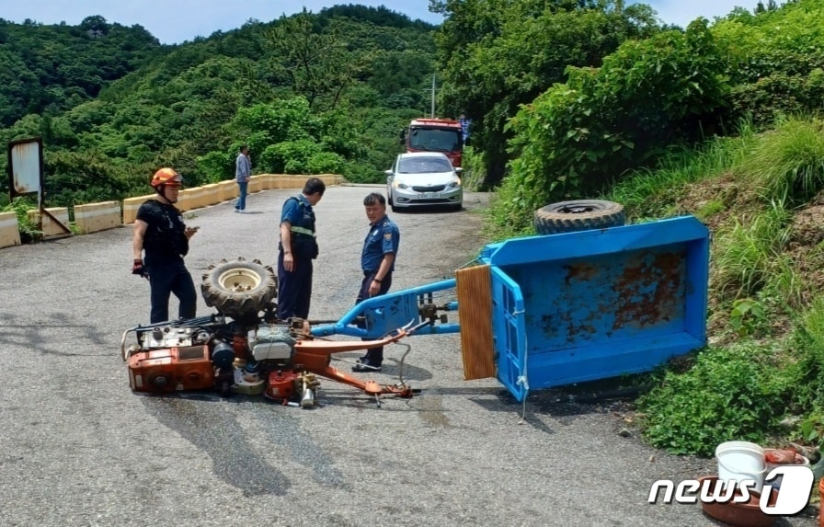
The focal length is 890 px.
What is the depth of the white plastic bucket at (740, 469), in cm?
510.9
